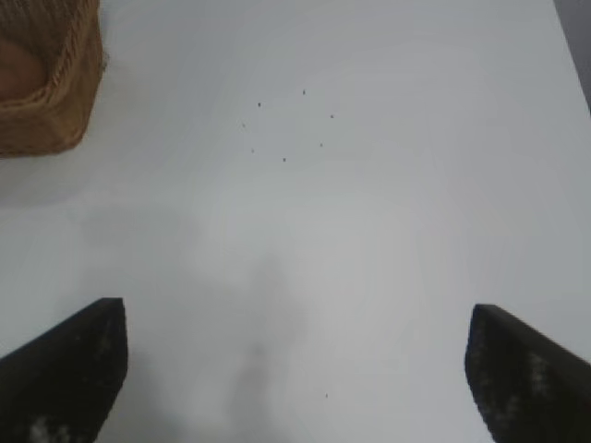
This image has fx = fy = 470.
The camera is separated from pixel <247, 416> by 337 millimeters.
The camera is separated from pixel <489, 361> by 111 millimeters.
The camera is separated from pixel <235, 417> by 337 millimeters.
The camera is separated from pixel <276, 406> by 341 millimeters.
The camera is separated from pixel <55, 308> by 394 millimeters.
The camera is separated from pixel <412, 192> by 476 millimeters.
